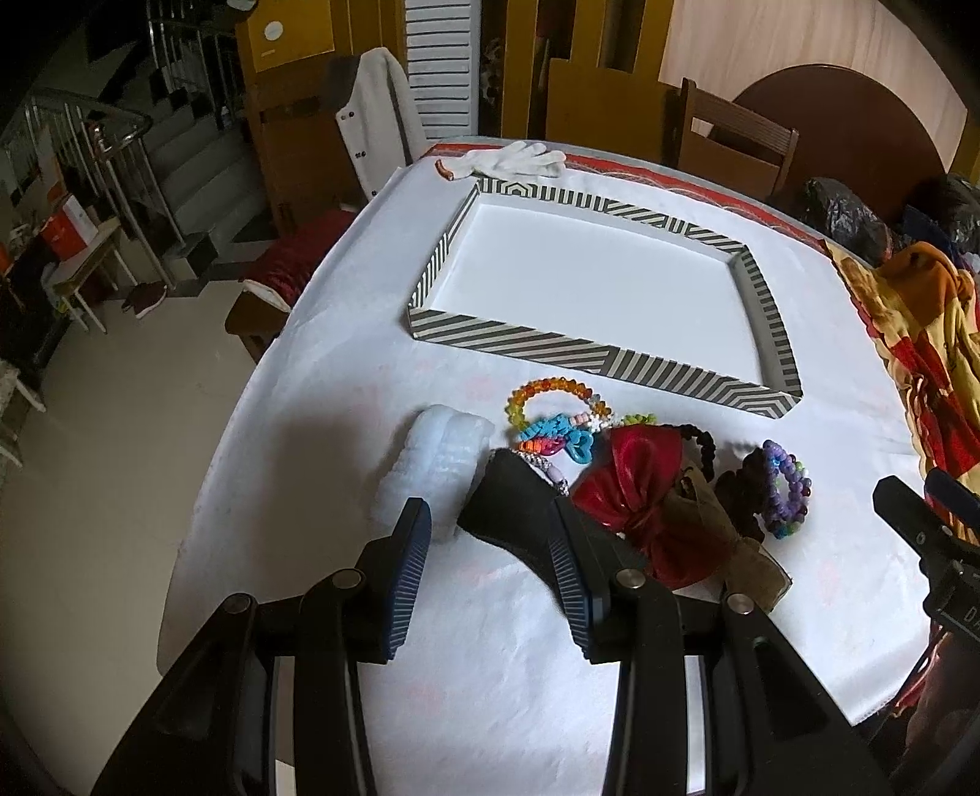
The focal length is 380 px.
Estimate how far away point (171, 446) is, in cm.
101.7
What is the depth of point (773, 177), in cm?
68.5
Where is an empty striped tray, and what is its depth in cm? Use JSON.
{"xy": [600, 362], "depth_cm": 26.1}
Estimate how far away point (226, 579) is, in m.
0.188
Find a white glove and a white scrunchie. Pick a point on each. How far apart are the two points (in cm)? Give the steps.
White glove: pixel (514, 159), depth ≈ 45.7 cm
White scrunchie: pixel (440, 453), depth ≈ 20.4 cm
Difference in the image plane ≈ 39.2 cm
Depth difference = 45.7 − 20.4 = 25.3 cm
Straight-line distance = √(difference in the image plane² + depth difference²) = √(39.2² + 25.3²) = 46.7 cm
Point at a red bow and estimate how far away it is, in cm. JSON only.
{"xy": [637, 483], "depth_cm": 21.5}
